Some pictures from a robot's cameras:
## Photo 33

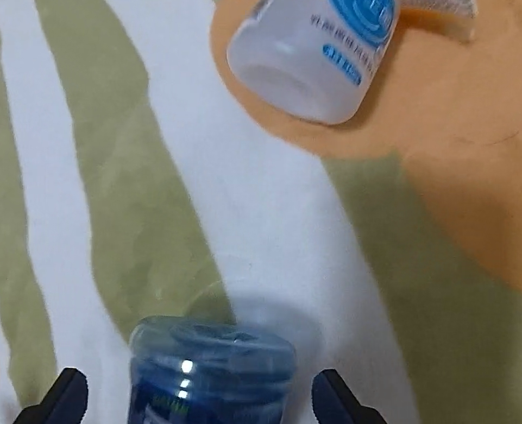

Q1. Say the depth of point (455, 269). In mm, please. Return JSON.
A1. {"value_mm": 108}

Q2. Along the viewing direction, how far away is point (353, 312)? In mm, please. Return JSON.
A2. {"value_mm": 118}

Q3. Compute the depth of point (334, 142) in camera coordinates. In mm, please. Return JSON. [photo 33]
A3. {"value_mm": 135}

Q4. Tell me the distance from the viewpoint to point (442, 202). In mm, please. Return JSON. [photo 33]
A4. {"value_mm": 114}

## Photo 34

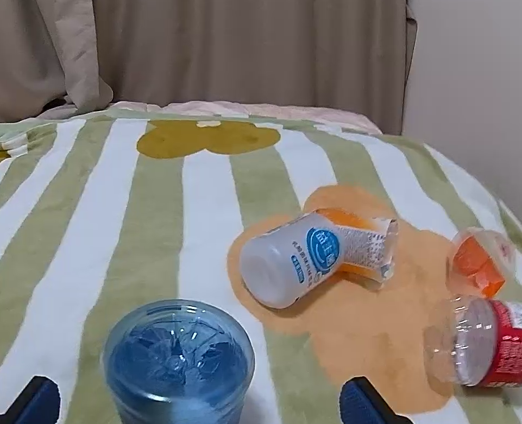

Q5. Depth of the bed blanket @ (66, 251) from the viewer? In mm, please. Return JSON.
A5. {"value_mm": 286}

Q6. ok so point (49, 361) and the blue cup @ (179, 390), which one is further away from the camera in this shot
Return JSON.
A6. {"value": "point (49, 361)"}

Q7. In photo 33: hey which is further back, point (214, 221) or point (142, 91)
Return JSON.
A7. {"value": "point (142, 91)"}

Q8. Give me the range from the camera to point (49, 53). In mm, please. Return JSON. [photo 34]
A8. {"value_mm": 663}

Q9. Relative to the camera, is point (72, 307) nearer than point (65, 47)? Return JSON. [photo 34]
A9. {"value": true}

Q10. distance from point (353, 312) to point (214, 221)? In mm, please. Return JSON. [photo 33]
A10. {"value_mm": 71}

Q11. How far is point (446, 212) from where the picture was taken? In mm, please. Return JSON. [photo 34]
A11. {"value_mm": 341}

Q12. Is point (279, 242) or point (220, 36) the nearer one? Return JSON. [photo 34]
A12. {"value": "point (279, 242)"}

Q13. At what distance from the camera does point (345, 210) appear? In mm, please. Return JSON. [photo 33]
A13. {"value_mm": 128}

